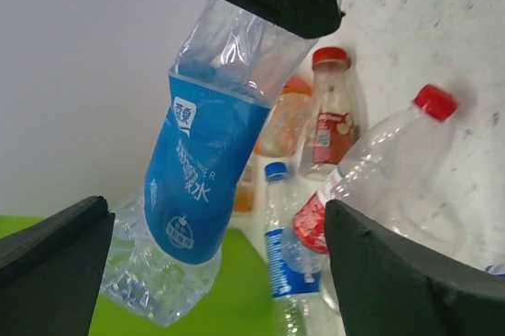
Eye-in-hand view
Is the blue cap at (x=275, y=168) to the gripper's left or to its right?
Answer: Right
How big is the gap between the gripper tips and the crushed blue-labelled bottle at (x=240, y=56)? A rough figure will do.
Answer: 6 centimetres
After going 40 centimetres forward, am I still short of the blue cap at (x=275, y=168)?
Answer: Nope
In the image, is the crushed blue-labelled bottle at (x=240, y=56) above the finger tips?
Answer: Yep
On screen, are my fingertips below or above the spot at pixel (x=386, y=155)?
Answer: Below
